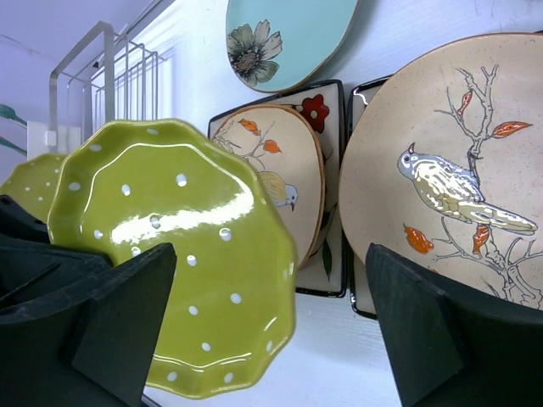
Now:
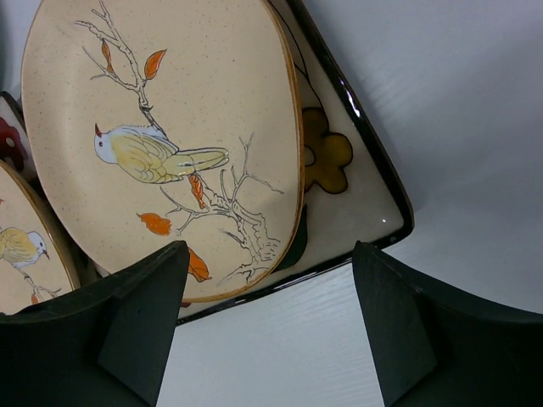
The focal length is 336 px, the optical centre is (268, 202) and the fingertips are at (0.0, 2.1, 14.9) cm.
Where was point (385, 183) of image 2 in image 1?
out of view
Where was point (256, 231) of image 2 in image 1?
[525, 301]
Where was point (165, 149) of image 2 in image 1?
[469, 193]
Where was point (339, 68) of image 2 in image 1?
out of view
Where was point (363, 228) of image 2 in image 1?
out of view
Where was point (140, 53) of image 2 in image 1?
[500, 115]
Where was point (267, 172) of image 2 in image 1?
out of view
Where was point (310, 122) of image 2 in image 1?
out of view
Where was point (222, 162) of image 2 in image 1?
[524, 232]
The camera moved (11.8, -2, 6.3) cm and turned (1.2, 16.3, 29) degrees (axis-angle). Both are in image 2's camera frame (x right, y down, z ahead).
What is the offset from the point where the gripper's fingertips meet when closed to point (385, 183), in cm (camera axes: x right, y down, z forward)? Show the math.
Same point in image 1: out of view, so can't triangulate
Depth ≈ 16.2 cm
Right of the camera = (x − centre x) × depth / focal length = (385 − 268) × 16.2 / 336 = 5.6 cm
Down from the camera = (y − centre y) × depth / focal length = (183 − 202) × 16.2 / 336 = -0.9 cm
From the fingertips = (right, down, depth) − fingertips = (5.6, -0.9, 16.2) − (0.0, 2.1, 14.9) = (5.6, -3.0, 1.3) cm
Between the fingers? no
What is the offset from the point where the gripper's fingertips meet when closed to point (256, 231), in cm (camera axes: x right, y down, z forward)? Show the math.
Same point in image 1: (525, 301)
Lens distortion: small
Corrected for the turn = (525, 301) rotated by (-1.2, -16.3, -29) degrees = (415, 198)
Shift in x = 415 − 256 = 159 px
Pixels from centre = 415 − 268 = 147 px
Depth = (focal length × move right − pixels from centre × move ahead) / shift = (336 × 11.8 − 147 × 6.3) / 159 = (3964.8 − 926.1) / 159 = 3038.7 / 159 = 19.1 cm
Right of the camera = (x − centre x) × depth / focal length = (256 − 268) × 19.1 / 336 = -0.7 cm
Down from the camera = (y − centre y) × depth / focal length = (231 − 202) × 19.1 / 336 = 1.6 cm
From the fingertips = (right, down, depth) − fingertips = (-0.7, 1.6, 19.1) − (0.0, 2.1, 14.9) = (-0.7, -0.5, 4.2) cm
Between the fingers? no
